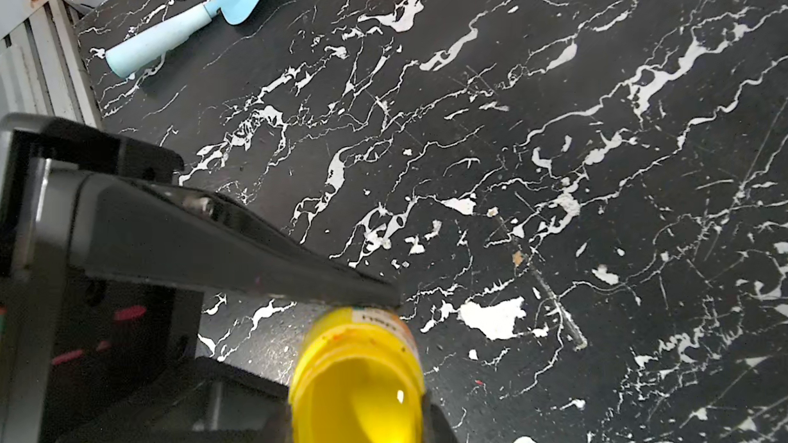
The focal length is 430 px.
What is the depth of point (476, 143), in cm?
31.4
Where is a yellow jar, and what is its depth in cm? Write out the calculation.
Pixel: (358, 377)
Endpoints: (292, 410), (421, 418)
Size in pixels = √((421 − 292)² + (418 − 410)²) = 129 px
True size ≈ 2.6 cm
Distance = focal length × true size ÷ size in pixels = 430 × 2.6 ÷ 129 = 8.7 cm
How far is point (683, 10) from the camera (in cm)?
29.6
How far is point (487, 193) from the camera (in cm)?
30.3
